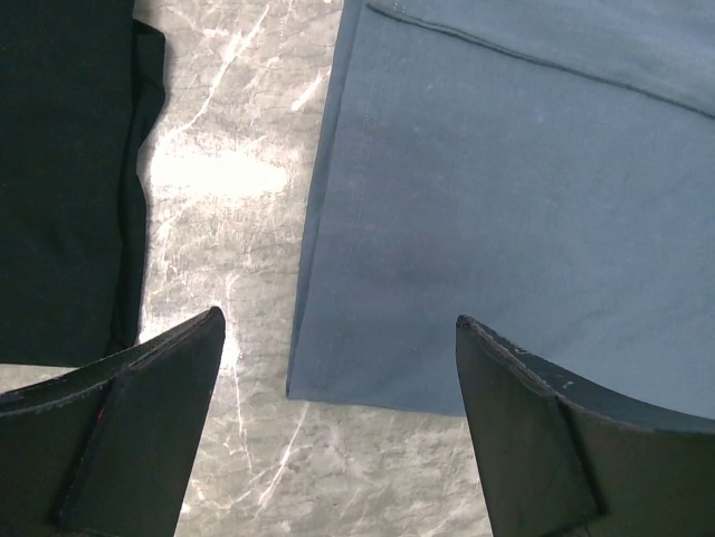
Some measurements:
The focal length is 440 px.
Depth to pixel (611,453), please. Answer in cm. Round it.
6
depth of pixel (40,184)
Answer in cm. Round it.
21
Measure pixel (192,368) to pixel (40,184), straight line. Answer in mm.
160
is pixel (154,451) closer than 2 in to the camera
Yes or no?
No.
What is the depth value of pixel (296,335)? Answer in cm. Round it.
27
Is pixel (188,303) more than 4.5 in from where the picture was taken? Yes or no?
Yes.
